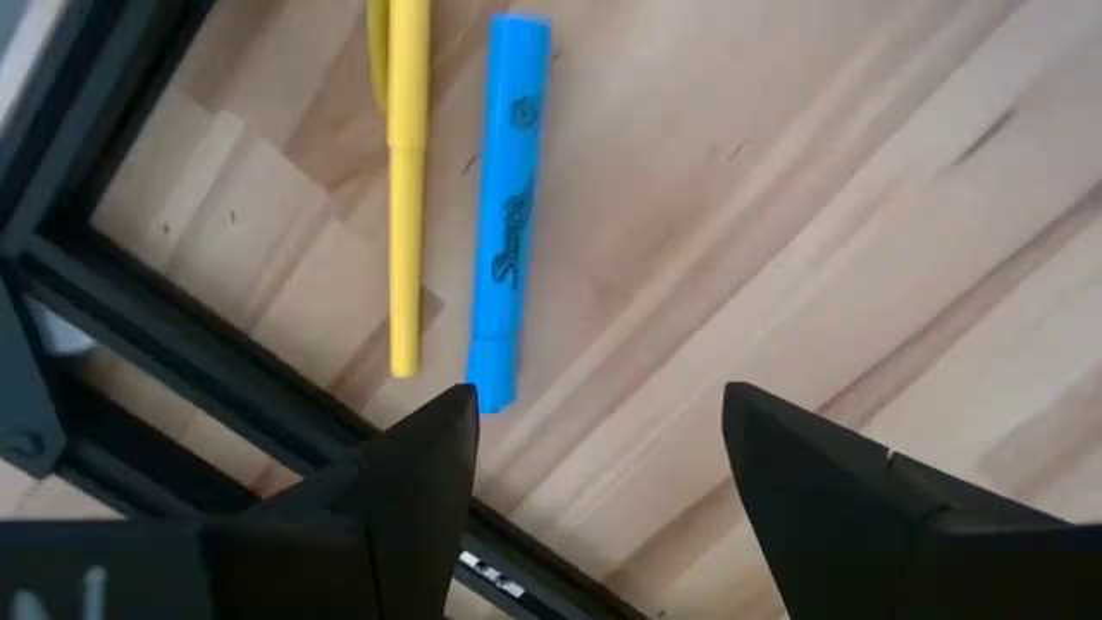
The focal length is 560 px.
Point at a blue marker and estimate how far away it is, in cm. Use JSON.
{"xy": [508, 205], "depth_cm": 16.5}
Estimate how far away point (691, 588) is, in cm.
22.4
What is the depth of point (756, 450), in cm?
9.2
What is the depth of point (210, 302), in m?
0.191
